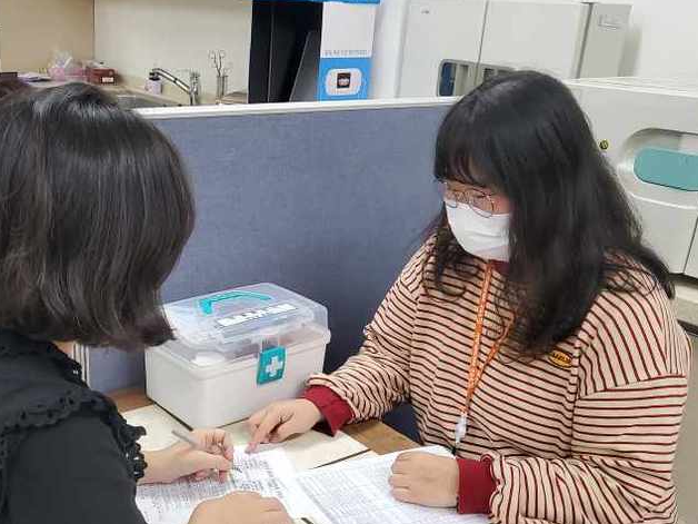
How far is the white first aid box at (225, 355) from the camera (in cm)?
131.3
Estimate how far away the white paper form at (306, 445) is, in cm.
124.7
